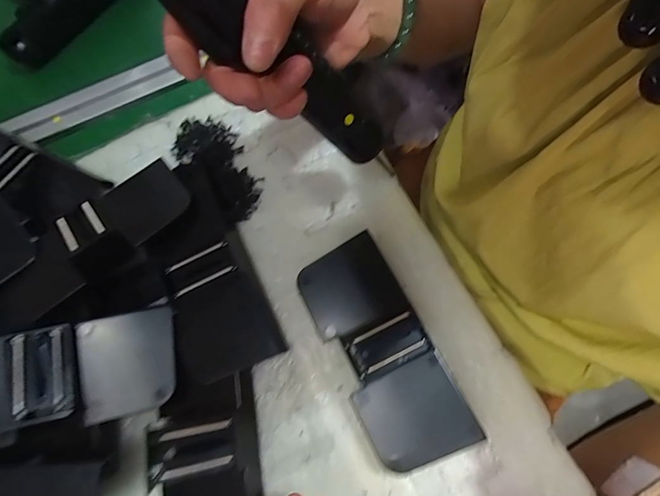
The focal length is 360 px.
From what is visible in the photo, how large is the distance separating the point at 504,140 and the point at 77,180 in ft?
1.170

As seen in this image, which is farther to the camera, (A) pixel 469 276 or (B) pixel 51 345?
(A) pixel 469 276

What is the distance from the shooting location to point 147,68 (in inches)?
15.13

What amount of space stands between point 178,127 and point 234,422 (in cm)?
27.0

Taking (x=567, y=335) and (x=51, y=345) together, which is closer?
(x=51, y=345)

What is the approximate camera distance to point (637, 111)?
0.504 feet

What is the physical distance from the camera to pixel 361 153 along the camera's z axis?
0.261 metres

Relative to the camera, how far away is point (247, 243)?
31.3 centimetres

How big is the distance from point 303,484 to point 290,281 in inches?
5.81

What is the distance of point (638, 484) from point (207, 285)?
91.0cm

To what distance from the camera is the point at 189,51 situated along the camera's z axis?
17.4 cm

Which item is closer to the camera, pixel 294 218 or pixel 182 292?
pixel 182 292

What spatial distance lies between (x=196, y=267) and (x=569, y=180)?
255 mm

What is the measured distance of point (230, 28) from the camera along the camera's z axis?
0.183 meters

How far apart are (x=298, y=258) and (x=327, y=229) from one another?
3.5 cm

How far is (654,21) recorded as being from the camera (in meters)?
0.136

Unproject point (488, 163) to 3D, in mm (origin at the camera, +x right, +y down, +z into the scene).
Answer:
(107, -57, 246)

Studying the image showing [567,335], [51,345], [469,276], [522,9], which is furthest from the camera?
[469,276]

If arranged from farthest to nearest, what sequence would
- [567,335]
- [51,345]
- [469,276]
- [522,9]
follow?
1. [469,276]
2. [567,335]
3. [51,345]
4. [522,9]

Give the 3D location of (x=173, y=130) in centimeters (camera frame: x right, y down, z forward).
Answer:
(-15.3, -11.4, 35.4)

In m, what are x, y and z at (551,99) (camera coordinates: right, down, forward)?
(0.117, -0.078, 0.192)

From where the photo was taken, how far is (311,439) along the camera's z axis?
0.269 meters

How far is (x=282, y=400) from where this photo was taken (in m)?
0.276
